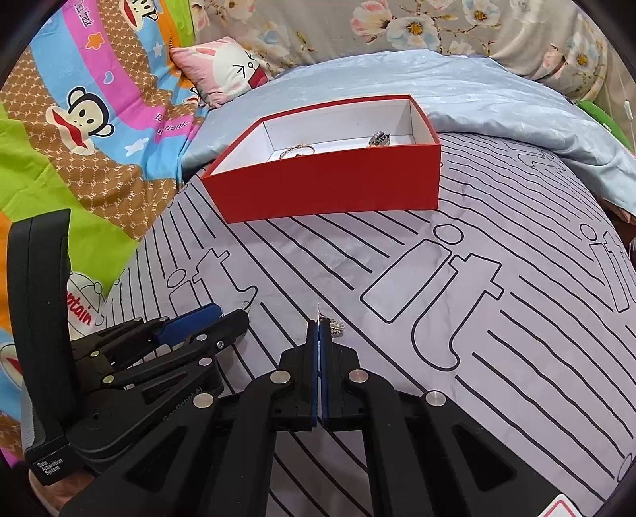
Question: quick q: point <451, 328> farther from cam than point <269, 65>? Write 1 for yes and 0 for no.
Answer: 0

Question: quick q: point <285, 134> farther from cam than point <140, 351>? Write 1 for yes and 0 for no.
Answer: 1

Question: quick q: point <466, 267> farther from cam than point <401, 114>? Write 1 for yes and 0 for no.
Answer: 0

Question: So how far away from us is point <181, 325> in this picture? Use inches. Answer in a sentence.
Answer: I'd estimate 6.1 inches.

